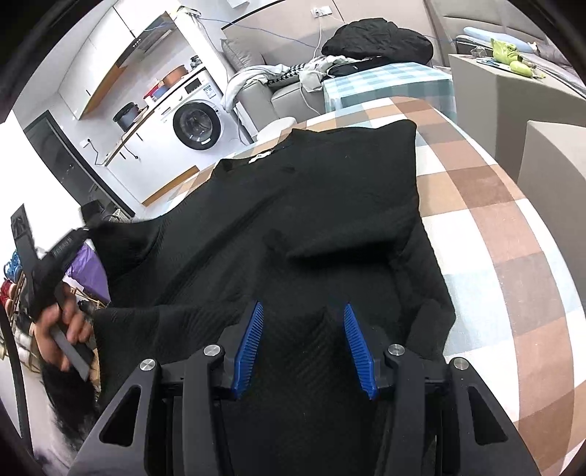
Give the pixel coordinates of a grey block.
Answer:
(549, 157)

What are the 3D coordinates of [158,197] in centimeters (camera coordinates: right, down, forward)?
(-194.9, -77.1, 253.8)

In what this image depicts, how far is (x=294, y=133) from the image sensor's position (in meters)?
0.389

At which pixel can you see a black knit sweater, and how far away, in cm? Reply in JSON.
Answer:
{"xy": [311, 204], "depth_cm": 25.8}

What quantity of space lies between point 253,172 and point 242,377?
14.02 inches

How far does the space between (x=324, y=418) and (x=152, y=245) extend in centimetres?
41.4

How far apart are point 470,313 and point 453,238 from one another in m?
0.073

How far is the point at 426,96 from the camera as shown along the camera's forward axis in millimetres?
713

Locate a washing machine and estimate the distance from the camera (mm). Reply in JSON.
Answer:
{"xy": [197, 124], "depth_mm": 1801}

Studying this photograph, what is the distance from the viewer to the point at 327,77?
1138 millimetres

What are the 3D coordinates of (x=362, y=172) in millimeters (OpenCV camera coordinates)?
(75, -100, 255)

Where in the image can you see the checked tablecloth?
(494, 227)

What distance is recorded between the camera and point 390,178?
0.228 meters

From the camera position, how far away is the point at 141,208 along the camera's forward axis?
8.599 feet

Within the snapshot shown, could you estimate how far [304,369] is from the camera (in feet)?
0.470

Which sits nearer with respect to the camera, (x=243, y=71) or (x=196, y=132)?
(x=243, y=71)

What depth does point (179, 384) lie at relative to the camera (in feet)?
0.207

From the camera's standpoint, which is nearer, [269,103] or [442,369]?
[442,369]

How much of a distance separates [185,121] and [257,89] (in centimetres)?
89.1

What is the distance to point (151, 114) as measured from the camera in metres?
1.651

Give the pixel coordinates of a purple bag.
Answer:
[91, 271]

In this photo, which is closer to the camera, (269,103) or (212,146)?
(269,103)
